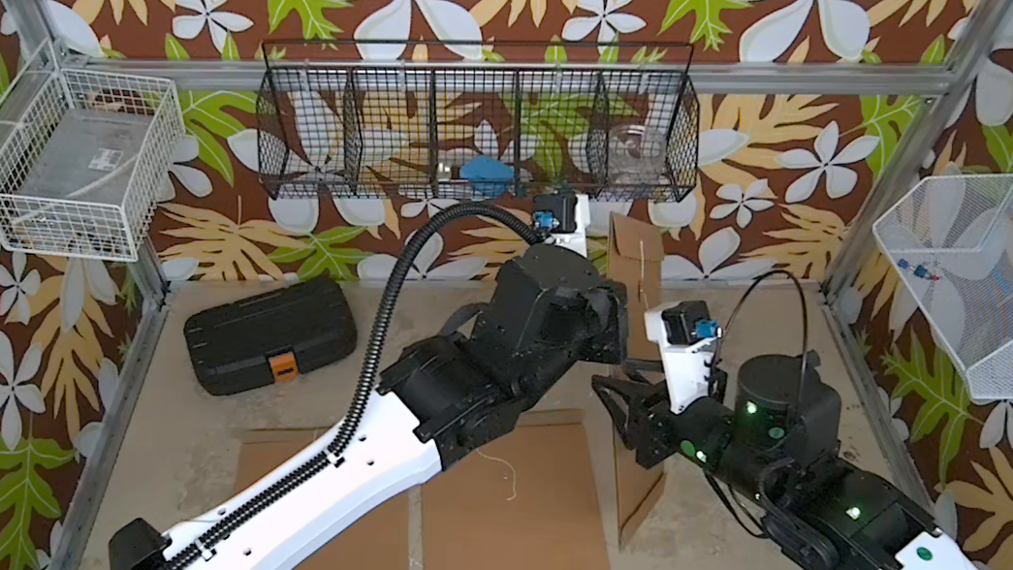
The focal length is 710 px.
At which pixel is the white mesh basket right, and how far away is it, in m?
(1011, 269), 0.868 m
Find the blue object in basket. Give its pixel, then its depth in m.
(489, 177), 0.953 m
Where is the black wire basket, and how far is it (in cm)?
(451, 123), 98.9 cm
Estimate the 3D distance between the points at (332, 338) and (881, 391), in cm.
88.4
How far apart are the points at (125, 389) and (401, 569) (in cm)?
56.8
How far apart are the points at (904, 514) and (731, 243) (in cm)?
78.2
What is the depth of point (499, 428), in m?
0.513
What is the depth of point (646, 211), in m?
1.162
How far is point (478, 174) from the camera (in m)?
0.965
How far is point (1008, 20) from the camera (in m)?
0.883
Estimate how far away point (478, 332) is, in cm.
52.5
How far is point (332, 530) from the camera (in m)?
0.473
